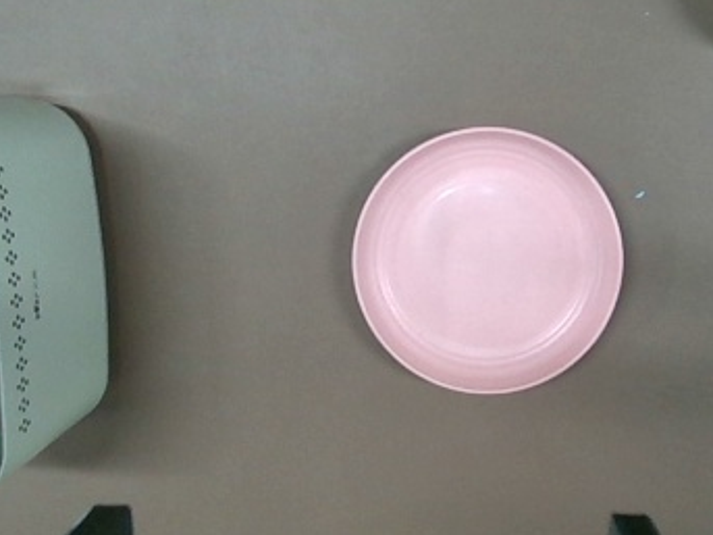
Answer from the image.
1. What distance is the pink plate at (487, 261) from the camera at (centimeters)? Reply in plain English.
The camera sees the pink plate at (487, 261) at a depth of 60.7 cm.
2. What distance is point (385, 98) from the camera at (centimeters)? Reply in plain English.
The camera's distance to point (385, 98) comes out to 60.0 cm.
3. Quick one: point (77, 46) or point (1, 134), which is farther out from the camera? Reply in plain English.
Seen from the camera, of point (1, 134) and point (77, 46) the further one is point (77, 46).
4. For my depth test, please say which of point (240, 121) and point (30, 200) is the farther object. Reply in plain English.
Between point (240, 121) and point (30, 200), the greater distance from the camera belongs to point (240, 121).
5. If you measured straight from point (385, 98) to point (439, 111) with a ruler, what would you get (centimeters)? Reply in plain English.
The distance of point (385, 98) from point (439, 111) is about 4.1 cm.
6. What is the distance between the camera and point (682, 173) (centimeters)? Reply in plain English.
Relative to the camera, point (682, 173) sits at a depth of 58.2 cm.
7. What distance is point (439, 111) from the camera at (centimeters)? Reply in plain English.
The depth of point (439, 111) is 59.7 cm.
